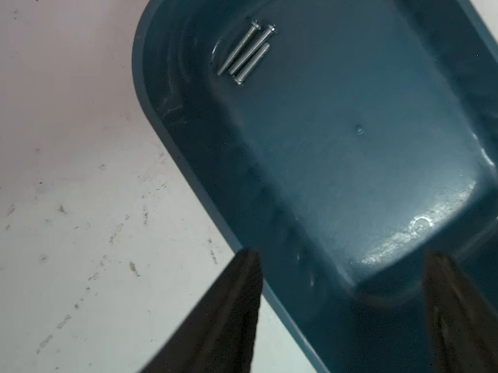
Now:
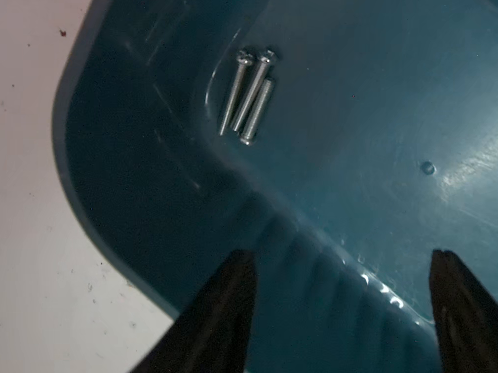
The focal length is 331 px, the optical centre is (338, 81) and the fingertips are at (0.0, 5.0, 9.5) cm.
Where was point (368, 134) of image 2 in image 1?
[324, 97]
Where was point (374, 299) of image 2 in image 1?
[300, 228]
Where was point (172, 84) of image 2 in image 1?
[198, 29]
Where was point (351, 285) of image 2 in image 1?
[286, 213]
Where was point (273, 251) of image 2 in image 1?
[235, 166]
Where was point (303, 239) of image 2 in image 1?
[259, 169]
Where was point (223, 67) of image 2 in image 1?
[238, 26]
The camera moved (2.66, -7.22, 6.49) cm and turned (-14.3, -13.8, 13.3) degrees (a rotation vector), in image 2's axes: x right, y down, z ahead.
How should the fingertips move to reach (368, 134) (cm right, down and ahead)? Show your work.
In image 1: (324, 97)
Lens distortion: small
Without the rotation = (324, 97) rotated by (14.3, 13.8, -13.3) degrees = (399, 7)
Disparity in y = 7 - 134 = -127 px
Pixels from centre = 7 - 81 = -74 px
Depth = (focal length * move down - pixels from centre * move ahead) / disparity = (331 * (-7.22) - (-74) * 6.49) / (-127) = (-2389.82 - (-480.26)) / (-127) = -1909.56 / (-127) = 15.0 cm
Right of the camera ≈ 1.3 cm
Down from the camera ≈ 2.2 cm
Offset = (right, down, depth) - fingertips = (1.3, 2.2, 15.0) - (0.0, 5.0, 9.5) = (1.3, -2.8, 5.5) cm
Between the fingers? no
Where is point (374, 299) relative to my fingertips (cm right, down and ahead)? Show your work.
In image 1: (300, 228)
Lens distortion: small
Without the rotation = (300, 228) rotated by (14.3, 13.8, -13.3) degrees = (403, 134)
Disparity in y = 134 - 299 = -165 px
Pixels from centre = 134 - 81 = 53 px
Depth = (focal length * move down - pixels from centre * move ahead) / disparity = (331 * (-7.22) - 53 * 6.49) / (-165) = (-2389.82 - 343.97) / (-165) = -2733.79 / (-165) = 16.6 cm
Right of the camera ≈ 1.8 cm
Down from the camera ≈ 10.3 cm
Offset = (right, down, depth) - fingertips = (1.8, 10.3, 16.6) - (0.0, 5.0, 9.5) = (1.8, 5.3, 7.1) cm
Between the fingers? no
